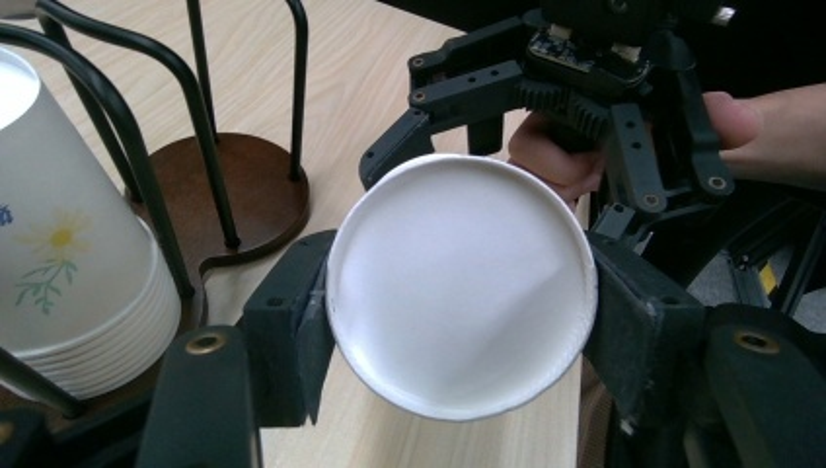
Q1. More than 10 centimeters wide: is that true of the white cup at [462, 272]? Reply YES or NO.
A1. NO

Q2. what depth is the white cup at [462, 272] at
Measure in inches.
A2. 3.4

